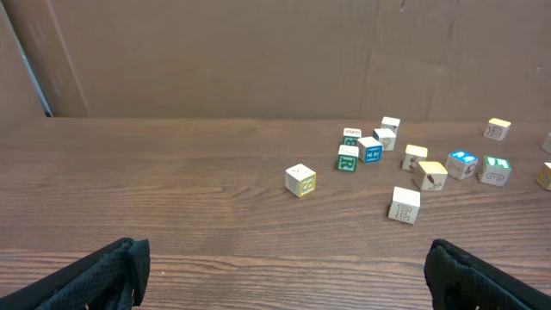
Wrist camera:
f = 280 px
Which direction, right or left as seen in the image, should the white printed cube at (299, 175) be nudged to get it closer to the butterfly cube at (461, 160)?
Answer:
right
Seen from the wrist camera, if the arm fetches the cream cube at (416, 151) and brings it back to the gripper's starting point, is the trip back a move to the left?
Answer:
yes
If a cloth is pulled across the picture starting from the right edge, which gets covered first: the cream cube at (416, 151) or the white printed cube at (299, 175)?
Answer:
the cream cube
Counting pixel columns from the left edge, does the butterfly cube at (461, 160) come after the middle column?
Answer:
yes
